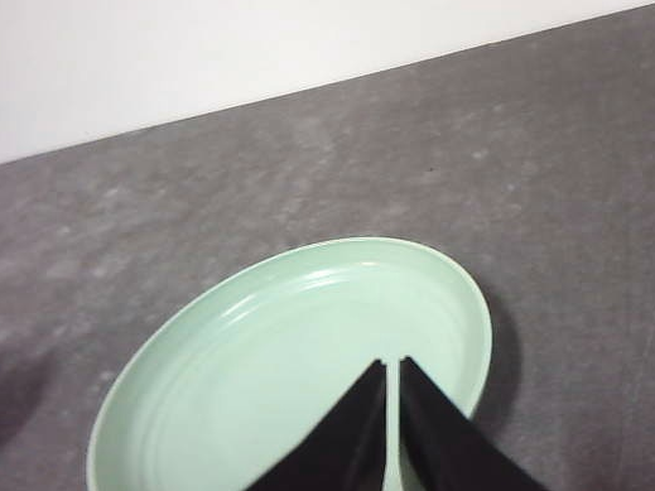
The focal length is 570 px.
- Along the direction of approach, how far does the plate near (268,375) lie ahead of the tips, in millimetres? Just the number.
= 161
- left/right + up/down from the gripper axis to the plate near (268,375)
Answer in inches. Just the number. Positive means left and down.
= [2.7, 4.3]
